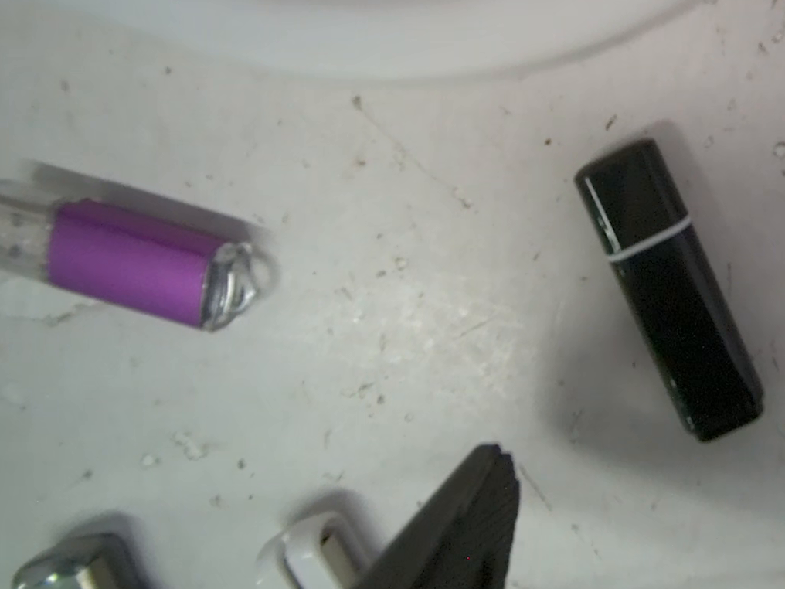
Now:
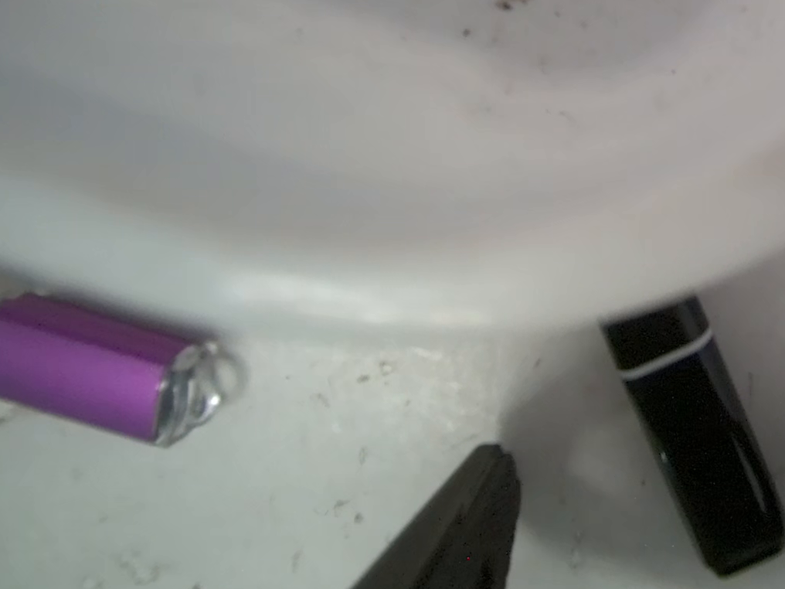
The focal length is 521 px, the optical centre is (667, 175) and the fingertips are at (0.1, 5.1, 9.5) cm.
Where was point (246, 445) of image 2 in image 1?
[279, 334]
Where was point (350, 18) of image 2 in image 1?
out of view
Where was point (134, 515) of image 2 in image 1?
[185, 398]
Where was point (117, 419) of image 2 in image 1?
[167, 309]
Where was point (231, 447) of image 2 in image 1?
[267, 335]
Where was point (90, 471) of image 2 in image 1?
[146, 360]
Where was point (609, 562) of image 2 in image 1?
[605, 438]
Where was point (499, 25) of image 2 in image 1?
out of view
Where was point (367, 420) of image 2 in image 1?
[385, 310]
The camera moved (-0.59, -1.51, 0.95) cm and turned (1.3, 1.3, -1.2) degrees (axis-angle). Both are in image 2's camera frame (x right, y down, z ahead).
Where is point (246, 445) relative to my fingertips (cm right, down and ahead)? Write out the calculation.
Match in image 1: (279, 334)
Lens distortion: small
With the camera's turn undone = (279, 334) rotated by (-1.3, -1.3, 1.2) degrees = (254, 341)
Parallax in y = 341 - 445 = -104 px
Pixels from centre = 341 - 175 = 166 px
Depth = (focal length × move down - pixels from centre × move ahead) / parallax = (521 × (-1.51) - 166 × 0.95) / (-104) = (-786.71 - 157.7) / (-104) = -944.41 / (-104) = 9.1 cm
Right of the camera ≈ -7.4 cm
Down from the camera ≈ 4.4 cm
From the fingertips = (right, down, depth) - fingertips = (-7.4, 4.4, 9.1) - (0.1, 5.1, 9.5) = (-7.5, -0.7, -0.4) cm
Between the fingers? no
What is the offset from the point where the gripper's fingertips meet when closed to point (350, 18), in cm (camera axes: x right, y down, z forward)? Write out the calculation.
Match in image 1: out of view, so can't triangulate
Depth ≈ 8.7 cm
Right of the camera ≈ -5.3 cm
Down from the camera ≈ -2.4 cm
From the fingertips = (right, down, depth) - fingertips = (-5.3, -2.4, 8.7) - (0.1, 5.1, 9.5) = (-5.4, -7.5, -0.8) cm
Between the fingers? no
